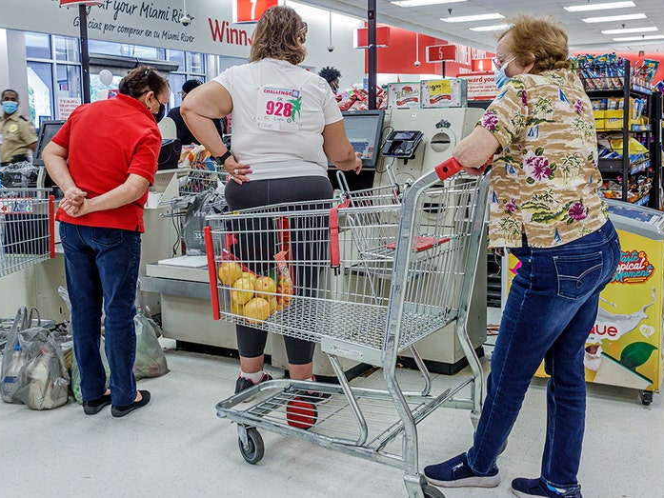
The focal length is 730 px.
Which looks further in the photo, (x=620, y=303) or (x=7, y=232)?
(x=7, y=232)

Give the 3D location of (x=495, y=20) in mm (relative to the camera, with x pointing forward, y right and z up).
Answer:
(17413, 3947, 5507)

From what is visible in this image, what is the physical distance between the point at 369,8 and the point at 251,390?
2563 mm

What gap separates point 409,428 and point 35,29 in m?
9.86

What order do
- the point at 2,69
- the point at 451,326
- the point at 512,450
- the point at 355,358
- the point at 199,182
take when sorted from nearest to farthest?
the point at 355,358, the point at 512,450, the point at 451,326, the point at 199,182, the point at 2,69

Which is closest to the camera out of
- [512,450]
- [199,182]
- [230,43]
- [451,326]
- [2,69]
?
[512,450]

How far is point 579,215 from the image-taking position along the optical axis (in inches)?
80.7

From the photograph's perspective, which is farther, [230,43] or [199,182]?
[230,43]

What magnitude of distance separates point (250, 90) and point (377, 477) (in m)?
1.49

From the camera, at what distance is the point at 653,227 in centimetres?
306

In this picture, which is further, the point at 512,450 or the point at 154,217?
the point at 154,217

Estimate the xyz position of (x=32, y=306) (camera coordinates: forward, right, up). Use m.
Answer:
(4.49, -1.84, -0.35)

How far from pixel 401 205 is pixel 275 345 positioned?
1759mm

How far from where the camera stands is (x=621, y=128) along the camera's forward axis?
469 cm

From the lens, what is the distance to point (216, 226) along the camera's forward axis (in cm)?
274

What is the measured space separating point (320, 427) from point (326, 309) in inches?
28.1

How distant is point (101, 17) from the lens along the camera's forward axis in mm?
11123

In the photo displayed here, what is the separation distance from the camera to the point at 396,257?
2.15 m

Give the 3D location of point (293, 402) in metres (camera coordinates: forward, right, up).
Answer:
(2.83, -0.15, -0.60)

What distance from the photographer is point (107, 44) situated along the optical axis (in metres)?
13.4

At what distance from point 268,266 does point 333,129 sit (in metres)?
0.65

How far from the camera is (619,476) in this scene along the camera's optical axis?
101 inches

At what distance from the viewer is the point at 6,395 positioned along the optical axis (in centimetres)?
344
